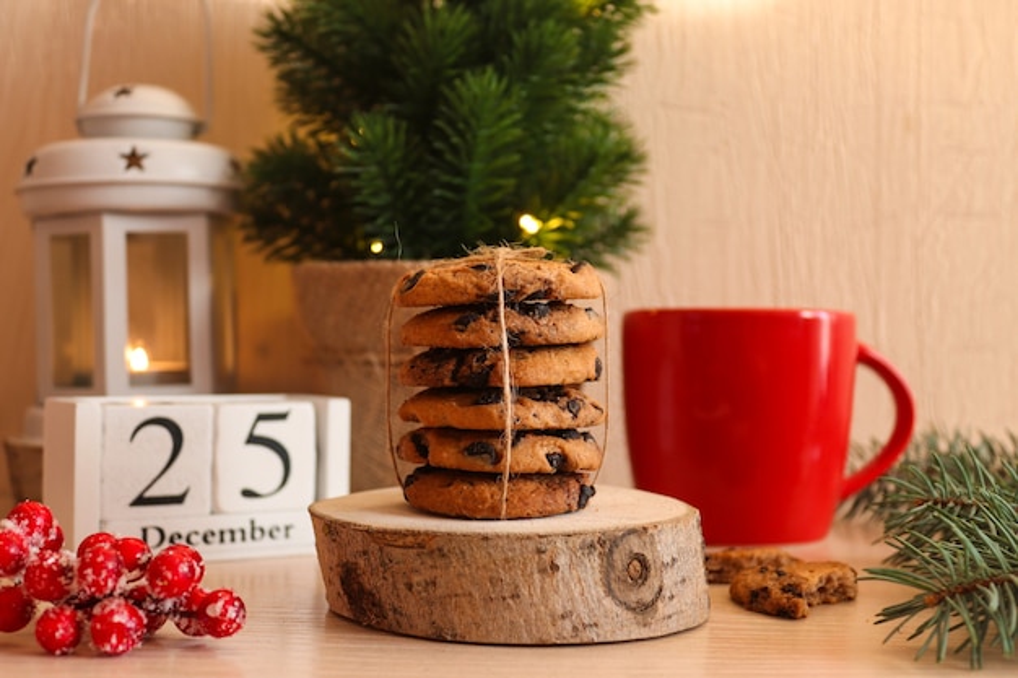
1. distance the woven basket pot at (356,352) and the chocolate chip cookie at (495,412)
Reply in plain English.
The chocolate chip cookie at (495,412) lies at a distance from the woven basket pot at (356,352) of about 0.222 m.
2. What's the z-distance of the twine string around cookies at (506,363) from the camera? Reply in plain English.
Looking through the camera, the twine string around cookies at (506,363) is about 0.615 m away.
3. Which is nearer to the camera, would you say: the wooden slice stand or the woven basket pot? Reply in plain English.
Looking at the wooden slice stand and the woven basket pot, what sits nearer the lens is the wooden slice stand.
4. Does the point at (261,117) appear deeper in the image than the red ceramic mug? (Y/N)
Y.
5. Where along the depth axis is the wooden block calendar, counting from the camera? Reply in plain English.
The distance between the lens and the wooden block calendar is 0.731 m.
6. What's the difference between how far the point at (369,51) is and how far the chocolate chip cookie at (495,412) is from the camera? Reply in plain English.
The point at (369,51) sits deeper in the scene than the chocolate chip cookie at (495,412), by 0.228 m.
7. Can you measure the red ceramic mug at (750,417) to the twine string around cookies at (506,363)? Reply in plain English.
distance from the red ceramic mug at (750,417) to the twine string around cookies at (506,363) is roughly 0.186 m
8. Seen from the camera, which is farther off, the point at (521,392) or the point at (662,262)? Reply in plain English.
Depth comparison of the point at (521,392) and the point at (662,262): the farther is the point at (662,262).
